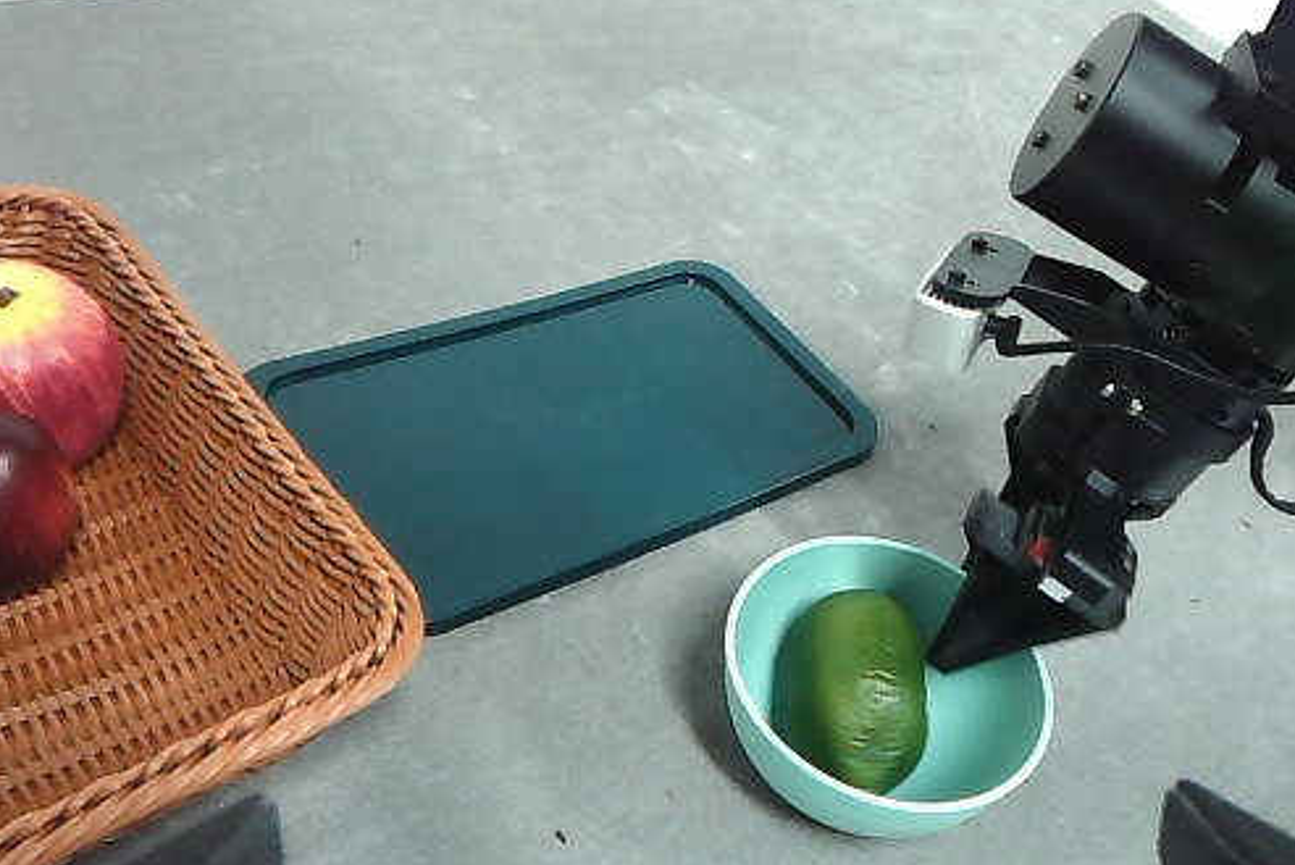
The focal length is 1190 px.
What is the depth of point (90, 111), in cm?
64.5
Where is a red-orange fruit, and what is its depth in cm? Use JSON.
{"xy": [17, 353], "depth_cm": 41.5}
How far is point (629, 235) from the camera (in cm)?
67.5
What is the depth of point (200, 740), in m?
0.342
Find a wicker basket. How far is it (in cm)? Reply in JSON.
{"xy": [182, 613], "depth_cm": 43.1}
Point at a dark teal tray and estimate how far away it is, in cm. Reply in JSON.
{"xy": [566, 427], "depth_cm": 55.3}
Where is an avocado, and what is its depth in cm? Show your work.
Pixel: (852, 682)
Opposite edges: (806, 695), (924, 688)
Size in the image = √((924 − 806)² + (695 − 688)²) = 118 px
Physical size ≈ 4.3 cm
Distance = focal length × physical size / size in the image = 1190 × 4.3 / 118 = 43.4 cm
